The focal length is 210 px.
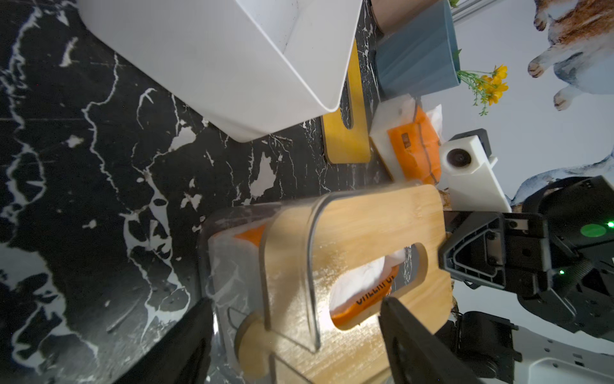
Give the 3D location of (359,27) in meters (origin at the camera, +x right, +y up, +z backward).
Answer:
(0.108, 0.272, -0.388)

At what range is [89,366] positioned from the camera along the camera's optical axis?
0.11m

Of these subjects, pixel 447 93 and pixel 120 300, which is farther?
pixel 447 93

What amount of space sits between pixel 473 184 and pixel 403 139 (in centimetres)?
12.9

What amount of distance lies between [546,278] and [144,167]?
351 millimetres

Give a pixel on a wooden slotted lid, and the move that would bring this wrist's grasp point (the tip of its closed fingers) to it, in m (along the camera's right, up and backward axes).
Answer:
(349, 240), offset (0.029, 0.021, -0.033)

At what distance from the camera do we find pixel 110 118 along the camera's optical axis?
0.12 metres

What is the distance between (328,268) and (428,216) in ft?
0.41

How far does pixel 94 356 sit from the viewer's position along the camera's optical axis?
111mm

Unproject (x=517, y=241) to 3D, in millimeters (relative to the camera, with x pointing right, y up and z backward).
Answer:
(223, -52, -219)

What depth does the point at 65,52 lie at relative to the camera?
0.367 feet

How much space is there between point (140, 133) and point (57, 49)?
0.05 metres

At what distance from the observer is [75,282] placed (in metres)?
0.11

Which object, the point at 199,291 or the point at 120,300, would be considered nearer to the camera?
the point at 120,300

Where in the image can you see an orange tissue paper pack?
(362, 305)

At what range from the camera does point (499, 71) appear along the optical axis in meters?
0.39

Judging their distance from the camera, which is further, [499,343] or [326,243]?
[499,343]

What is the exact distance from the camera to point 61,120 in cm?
10.9

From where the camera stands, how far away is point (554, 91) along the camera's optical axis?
528mm
